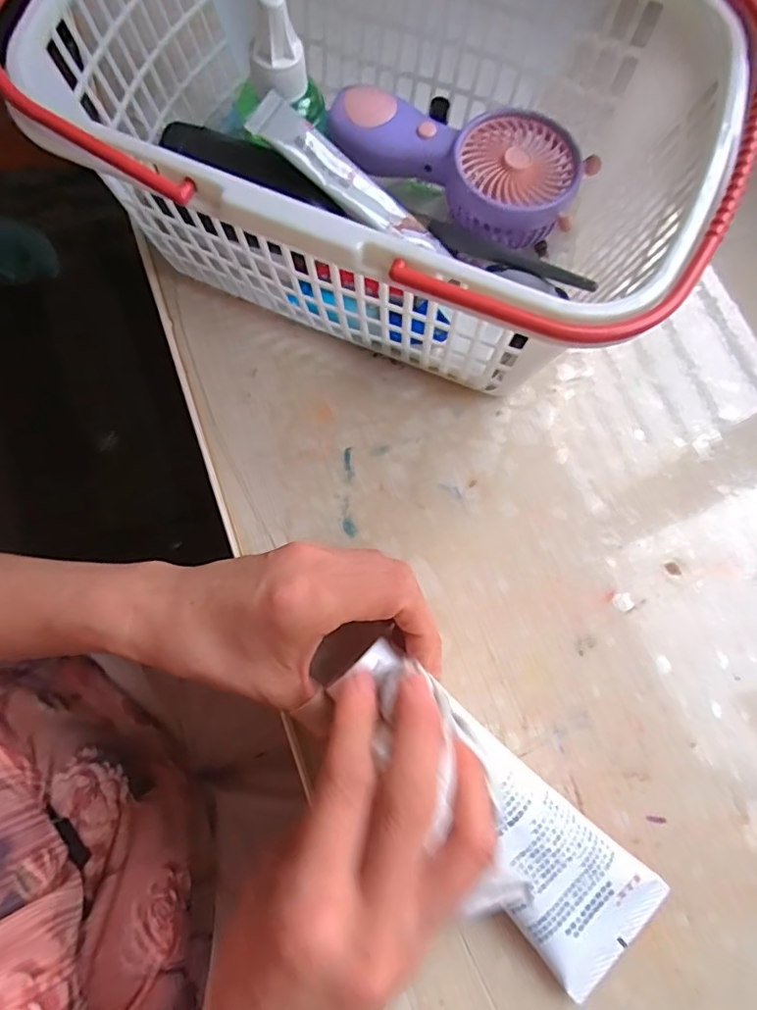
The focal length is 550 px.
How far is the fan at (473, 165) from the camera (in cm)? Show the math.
Endpoints: (339, 92), (570, 208)
Actual span: about 13.6 cm
Span in the image = sqrt((570 - 339)^2 + (208 - 92)^2) = 258 px
Distance = focal length * actual span / span in the image = 550 * 13.6 / 258 = 29.0 cm
